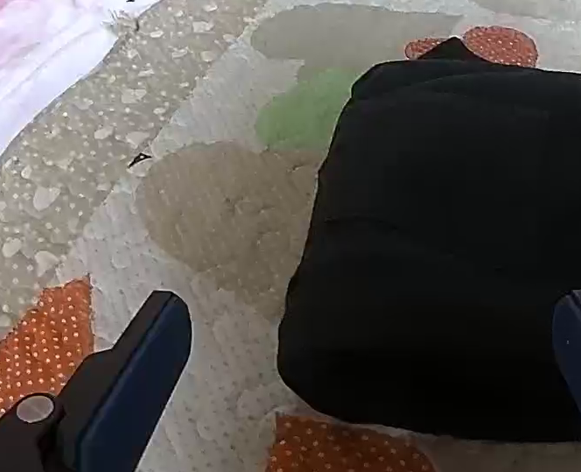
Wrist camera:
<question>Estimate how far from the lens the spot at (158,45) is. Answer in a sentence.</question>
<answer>It's about 378 mm away.</answer>
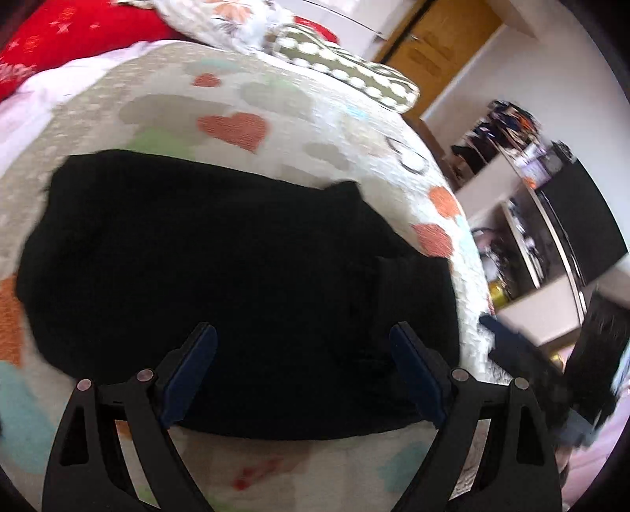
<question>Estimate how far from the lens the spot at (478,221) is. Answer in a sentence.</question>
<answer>It's about 1317 mm away.</answer>
